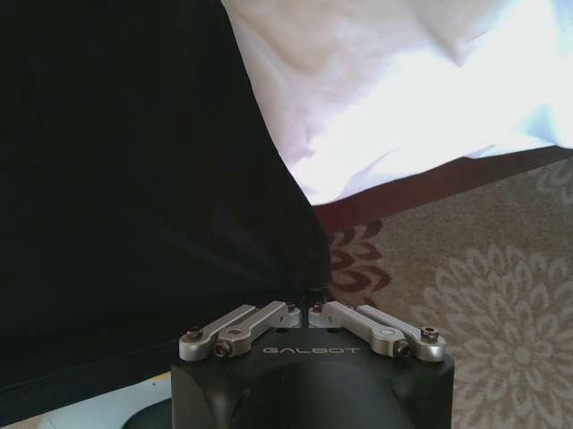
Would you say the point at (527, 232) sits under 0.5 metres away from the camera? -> no
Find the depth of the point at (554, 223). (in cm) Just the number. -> 67.8
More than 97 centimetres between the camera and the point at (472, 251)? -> no
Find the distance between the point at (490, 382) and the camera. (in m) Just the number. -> 0.614
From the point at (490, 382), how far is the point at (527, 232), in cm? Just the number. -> 29.4
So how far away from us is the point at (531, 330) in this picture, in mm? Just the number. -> 633
